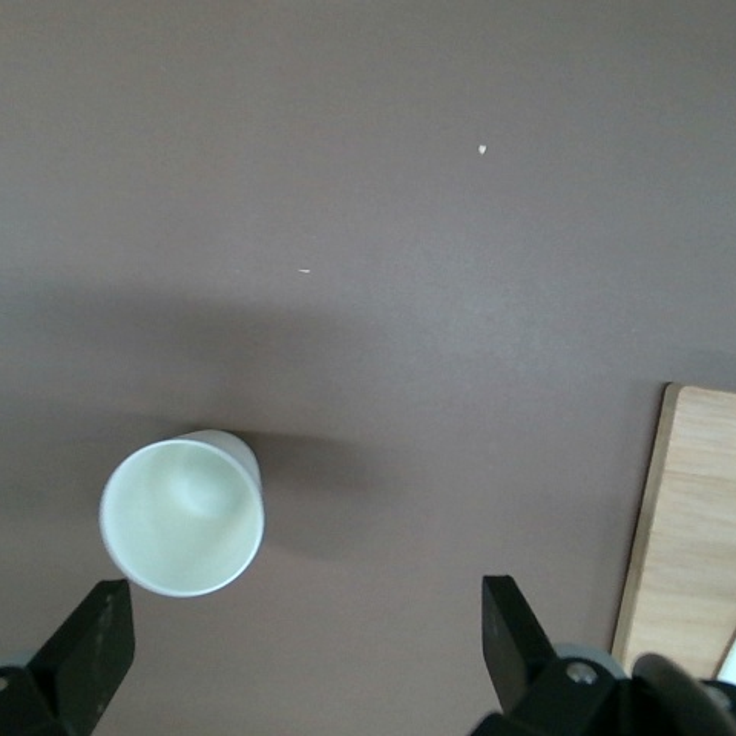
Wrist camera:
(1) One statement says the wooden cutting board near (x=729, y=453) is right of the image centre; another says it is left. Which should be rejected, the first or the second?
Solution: the second
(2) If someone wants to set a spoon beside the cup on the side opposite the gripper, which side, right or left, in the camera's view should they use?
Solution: left
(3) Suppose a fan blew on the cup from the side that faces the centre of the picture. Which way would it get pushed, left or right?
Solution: left
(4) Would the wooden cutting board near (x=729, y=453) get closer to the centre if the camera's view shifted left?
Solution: no
